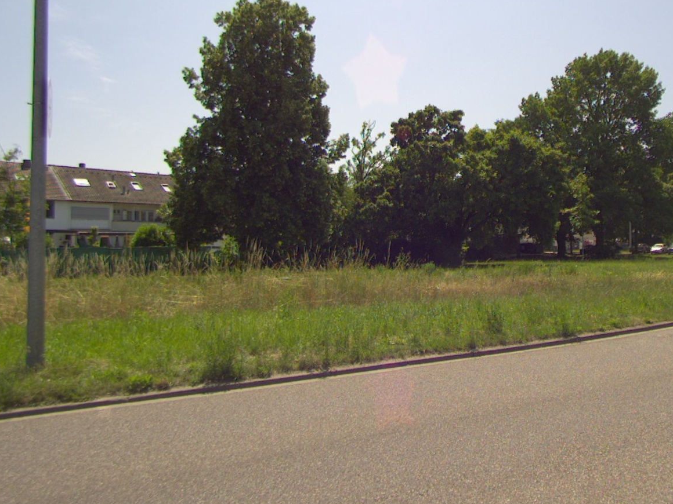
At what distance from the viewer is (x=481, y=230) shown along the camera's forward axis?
48856 mm

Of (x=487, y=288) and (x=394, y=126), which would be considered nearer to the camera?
(x=487, y=288)

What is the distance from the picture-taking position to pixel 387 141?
138ft

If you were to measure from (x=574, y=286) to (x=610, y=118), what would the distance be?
171ft

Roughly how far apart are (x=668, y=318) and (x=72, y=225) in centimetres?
5997

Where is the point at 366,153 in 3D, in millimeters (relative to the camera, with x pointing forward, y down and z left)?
(51088, -8521, -2770)

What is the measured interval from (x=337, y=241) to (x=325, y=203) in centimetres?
1002

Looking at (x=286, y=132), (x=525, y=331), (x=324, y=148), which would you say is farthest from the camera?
(x=324, y=148)

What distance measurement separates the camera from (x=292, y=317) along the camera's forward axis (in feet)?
29.0

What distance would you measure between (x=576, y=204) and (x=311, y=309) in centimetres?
4374

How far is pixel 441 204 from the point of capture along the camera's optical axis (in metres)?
36.6

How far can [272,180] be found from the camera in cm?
2841

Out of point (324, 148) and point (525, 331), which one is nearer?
point (525, 331)

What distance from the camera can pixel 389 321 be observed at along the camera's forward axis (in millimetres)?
8087

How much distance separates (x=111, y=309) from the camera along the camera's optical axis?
987 centimetres

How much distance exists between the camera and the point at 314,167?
2976cm

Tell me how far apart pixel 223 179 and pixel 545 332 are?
72.6 feet

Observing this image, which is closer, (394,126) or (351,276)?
(351,276)

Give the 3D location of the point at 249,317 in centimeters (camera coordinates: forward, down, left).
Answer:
(888, 94, 128)

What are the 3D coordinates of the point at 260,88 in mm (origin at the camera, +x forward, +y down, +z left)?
(28976, -7882, 3752)

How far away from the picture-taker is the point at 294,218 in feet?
96.6

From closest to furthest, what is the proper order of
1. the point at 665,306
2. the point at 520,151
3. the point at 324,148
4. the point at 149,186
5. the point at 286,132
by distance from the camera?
1. the point at 665,306
2. the point at 286,132
3. the point at 324,148
4. the point at 520,151
5. the point at 149,186

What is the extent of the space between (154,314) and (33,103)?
4.46 meters
